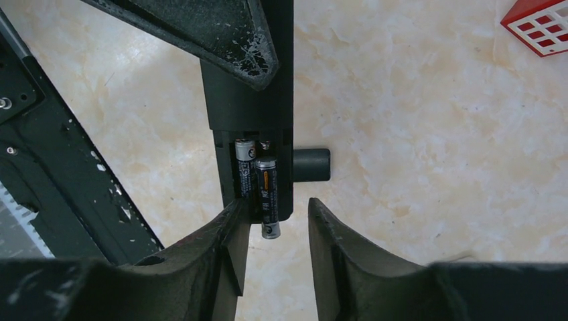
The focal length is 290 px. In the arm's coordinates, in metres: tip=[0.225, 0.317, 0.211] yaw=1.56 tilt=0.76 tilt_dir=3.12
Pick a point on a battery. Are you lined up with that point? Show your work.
Battery: pixel (266, 162)
Spot straight below the gripper: (276, 202)
Offset right in the picture: about -0.005 m
Offset up in the picture: about 0.023 m
Picture right, in the arm's axes = (cos(yaw), sin(yaw)) = (cos(1.56), sin(1.56)) = (0.011, 1.000)
Picture up, in the arm's axes = (-sin(yaw), cos(yaw)) = (-1.000, 0.011)
Move = offset right * picture right + offset up * picture up = -0.005 * (0.011, 1.000) + 0.023 * (-1.000, 0.011) = (-0.023, -0.005) m
New position = tip + move = (0.225, 0.317) + (-0.023, -0.005) = (0.202, 0.312) m
Length of the move = sqrt((-0.023)^2 + (-0.005)^2) = 0.024 m
Lined up (within 0.02 m)? 0.024 >= 0.02, so no
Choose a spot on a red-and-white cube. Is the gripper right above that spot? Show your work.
Red-and-white cube: pixel (535, 20)
Spot straight below the gripper: (276, 202)
Offset right in the picture: about 0.255 m
Offset up in the picture: about 0.150 m
Picture right, in the arm's axes = (cos(yaw), sin(yaw)) = (cos(1.56), sin(1.56)) = (0.011, 1.000)
Picture up, in the arm's axes = (-sin(yaw), cos(yaw)) = (-1.000, 0.011)
Move = offset right * picture right + offset up * picture up = 0.255 * (0.011, 1.000) + 0.150 * (-1.000, 0.011) = (-0.147, 0.257) m
New position = tip + move = (0.225, 0.317) + (-0.147, 0.257) = (0.078, 0.574) m
Length of the move = sqrt((-0.147)^2 + 0.257^2) = 0.296 m
Lined up (within 0.02 m)? 0.296 >= 0.02, so no
